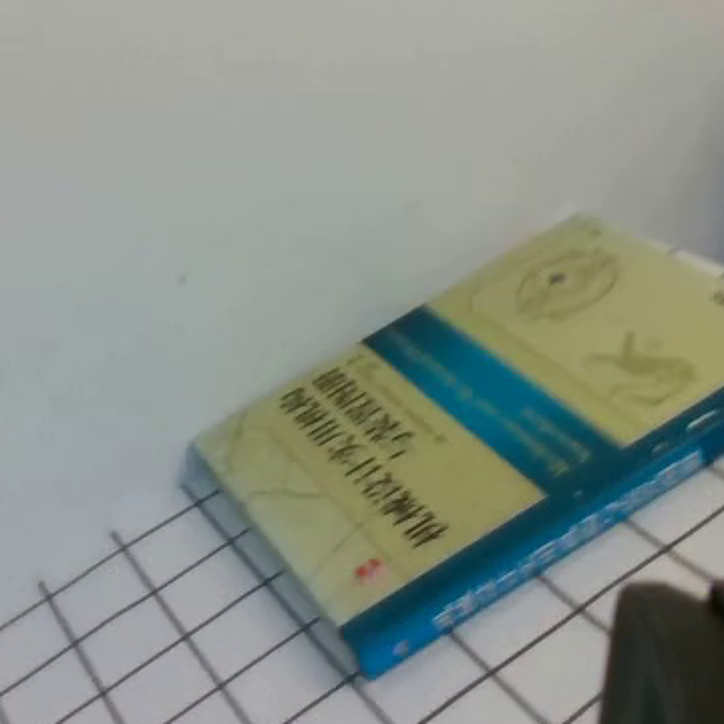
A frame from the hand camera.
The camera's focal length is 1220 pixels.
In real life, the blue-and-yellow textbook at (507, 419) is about 270 millimetres long.
